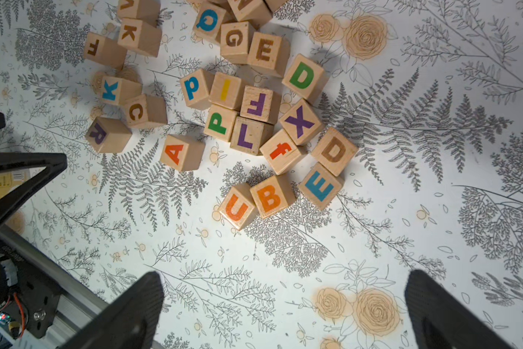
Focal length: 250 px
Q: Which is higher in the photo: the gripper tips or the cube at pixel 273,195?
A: The cube at pixel 273,195.
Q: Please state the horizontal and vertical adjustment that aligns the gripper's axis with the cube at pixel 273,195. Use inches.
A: Left by 0.3 in; down by 2.1 in.
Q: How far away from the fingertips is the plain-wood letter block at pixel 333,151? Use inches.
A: Roughly 5.2 in.
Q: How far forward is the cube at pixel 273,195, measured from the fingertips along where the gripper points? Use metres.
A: Roughly 0.121 m.
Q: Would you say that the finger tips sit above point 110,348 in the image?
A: Yes.
